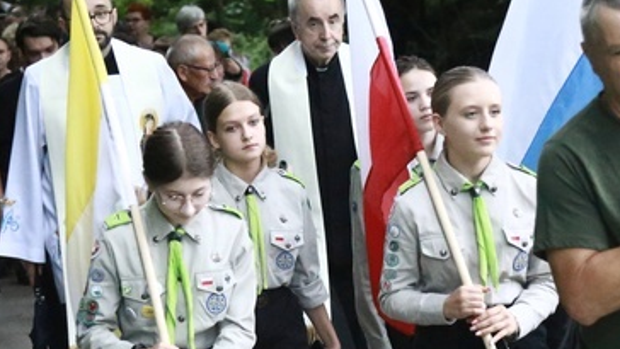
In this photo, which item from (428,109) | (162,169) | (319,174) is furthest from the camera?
(319,174)

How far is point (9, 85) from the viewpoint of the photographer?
10.4 meters

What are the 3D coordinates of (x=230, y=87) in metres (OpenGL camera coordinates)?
(-0.30, 0.33, -6.70)

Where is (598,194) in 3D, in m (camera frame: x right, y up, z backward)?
(0.68, -0.05, -4.13)

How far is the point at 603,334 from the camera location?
4219mm

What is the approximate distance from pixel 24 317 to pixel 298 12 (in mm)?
5175

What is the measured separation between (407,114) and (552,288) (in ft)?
2.96

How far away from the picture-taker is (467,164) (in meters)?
5.77

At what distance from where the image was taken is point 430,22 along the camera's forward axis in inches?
644

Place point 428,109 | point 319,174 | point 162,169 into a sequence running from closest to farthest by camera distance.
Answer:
point 162,169, point 428,109, point 319,174

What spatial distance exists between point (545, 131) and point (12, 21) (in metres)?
8.39

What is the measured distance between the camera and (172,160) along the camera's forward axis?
227 inches

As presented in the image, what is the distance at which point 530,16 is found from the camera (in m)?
7.22

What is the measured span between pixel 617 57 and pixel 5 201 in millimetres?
4925

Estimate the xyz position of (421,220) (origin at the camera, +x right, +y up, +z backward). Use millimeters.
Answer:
(363, -150, -5714)

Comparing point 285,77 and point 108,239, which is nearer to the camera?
point 108,239

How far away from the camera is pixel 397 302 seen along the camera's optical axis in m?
5.65

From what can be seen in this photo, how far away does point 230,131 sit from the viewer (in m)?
6.72

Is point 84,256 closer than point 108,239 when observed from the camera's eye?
No

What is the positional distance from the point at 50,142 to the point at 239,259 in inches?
105

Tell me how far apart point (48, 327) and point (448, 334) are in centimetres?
336

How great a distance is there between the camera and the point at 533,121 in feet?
23.6

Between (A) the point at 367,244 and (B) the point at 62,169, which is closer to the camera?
(A) the point at 367,244
